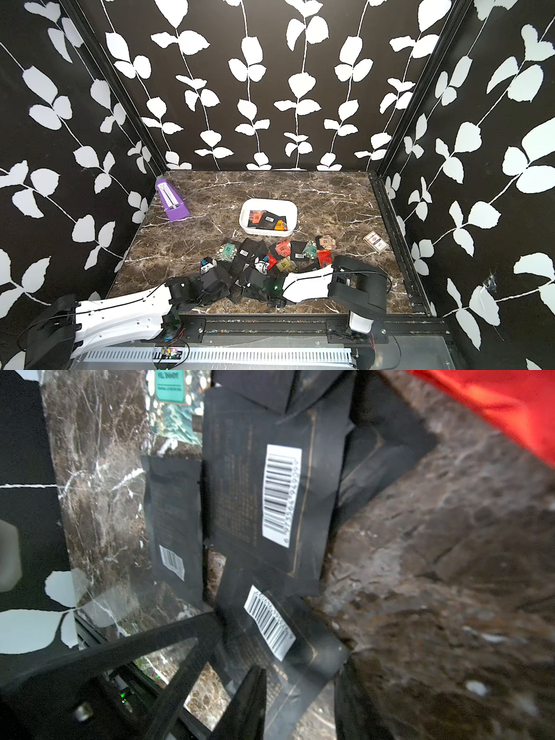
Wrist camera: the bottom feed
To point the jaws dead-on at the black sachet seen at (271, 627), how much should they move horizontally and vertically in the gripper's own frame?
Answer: Left: 0.014m and up: 0.000m
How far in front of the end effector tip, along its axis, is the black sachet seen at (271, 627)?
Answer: 0.023m
